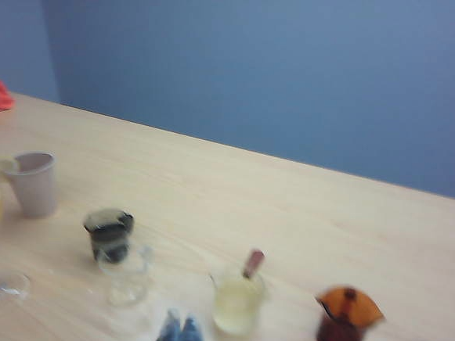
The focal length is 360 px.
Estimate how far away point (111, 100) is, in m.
2.403
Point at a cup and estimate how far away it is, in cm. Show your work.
Location: (33, 183)
Endpoints: (28, 153), (32, 217)
Size in pixels = √((32 - 28)² + (217 - 153)²) = 64 px
Actual size ≈ 10.6 cm
Depth = focal length × actual size / size in pixels = 360 × 10.6 / 64 = 59.6 cm
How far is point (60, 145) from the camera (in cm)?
82.6
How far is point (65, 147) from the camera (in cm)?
82.3
